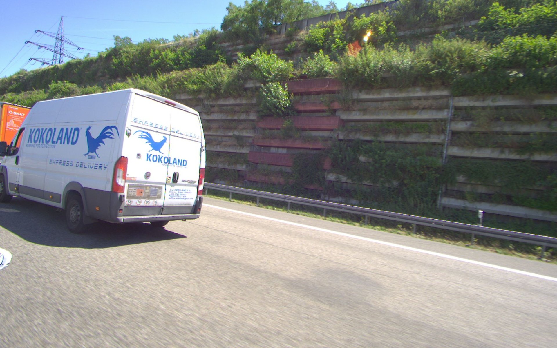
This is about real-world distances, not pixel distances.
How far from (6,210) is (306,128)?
15.0 m

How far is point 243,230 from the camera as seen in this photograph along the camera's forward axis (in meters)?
8.09

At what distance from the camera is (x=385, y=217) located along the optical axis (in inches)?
475

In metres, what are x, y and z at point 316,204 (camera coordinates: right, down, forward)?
(1.76, 1.05, 13.70)

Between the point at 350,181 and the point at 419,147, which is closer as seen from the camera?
the point at 419,147

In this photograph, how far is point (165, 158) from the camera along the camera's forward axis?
14.0 feet

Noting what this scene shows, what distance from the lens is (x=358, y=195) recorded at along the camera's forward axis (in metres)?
15.7

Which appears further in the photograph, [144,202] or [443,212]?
[443,212]

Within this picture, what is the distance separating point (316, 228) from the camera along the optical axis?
10499 millimetres

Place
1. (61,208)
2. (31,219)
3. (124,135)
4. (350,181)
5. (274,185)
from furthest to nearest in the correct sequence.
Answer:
(274,185) → (350,181) → (31,219) → (61,208) → (124,135)

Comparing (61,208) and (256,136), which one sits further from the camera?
(256,136)

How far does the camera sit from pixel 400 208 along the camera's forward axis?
1404 centimetres

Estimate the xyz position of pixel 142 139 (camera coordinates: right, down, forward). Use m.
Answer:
(-2.18, -0.64, 4.54)

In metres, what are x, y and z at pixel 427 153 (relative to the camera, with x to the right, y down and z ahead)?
(7.57, -1.37, 14.65)

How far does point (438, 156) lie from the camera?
1426 cm

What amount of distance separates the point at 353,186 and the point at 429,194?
12.3 ft

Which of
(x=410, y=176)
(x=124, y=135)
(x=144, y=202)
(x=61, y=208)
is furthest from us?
(x=410, y=176)

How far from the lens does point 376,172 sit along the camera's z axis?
51.1ft

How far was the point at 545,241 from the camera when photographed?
9.49 metres

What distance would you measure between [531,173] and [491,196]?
1.75 m

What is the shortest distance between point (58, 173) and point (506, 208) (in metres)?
16.0

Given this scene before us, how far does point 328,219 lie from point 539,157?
9507 mm

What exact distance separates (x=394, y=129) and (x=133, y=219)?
14.5 m
